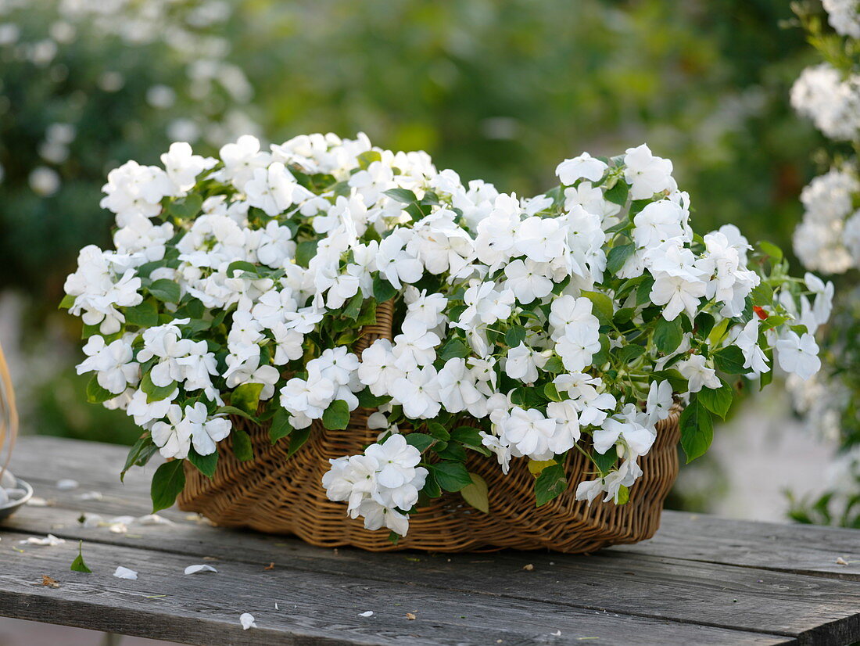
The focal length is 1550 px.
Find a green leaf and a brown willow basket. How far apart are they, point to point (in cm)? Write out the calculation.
Green leaf: pixel (696, 429), depth ≈ 137.7 cm
Brown willow basket: pixel (447, 515), depth ≈ 147.5 cm
Offset in the image plane ≈ 23.7 cm
Depth offset = 147.5 − 137.7 = 9.8 cm
Distance = √(offset in the image plane² + depth offset²) = √(23.7² + 9.8²) = 25.6 cm
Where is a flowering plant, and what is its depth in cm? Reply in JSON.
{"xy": [459, 310], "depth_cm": 138.6}
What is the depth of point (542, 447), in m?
1.335
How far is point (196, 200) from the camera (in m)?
1.562
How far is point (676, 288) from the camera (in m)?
1.330
